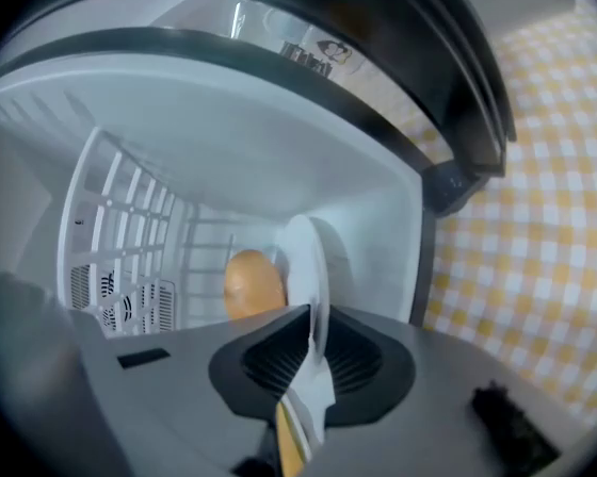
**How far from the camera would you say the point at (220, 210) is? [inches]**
Approximately 9.0 in.

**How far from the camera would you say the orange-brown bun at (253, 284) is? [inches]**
Approximately 5.7 in.

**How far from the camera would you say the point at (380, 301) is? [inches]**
Approximately 3.7 in.

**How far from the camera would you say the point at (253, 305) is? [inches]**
Approximately 5.7 in.

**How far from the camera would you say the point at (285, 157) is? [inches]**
Approximately 3.4 in.

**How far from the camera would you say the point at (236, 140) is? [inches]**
Approximately 2.9 in.

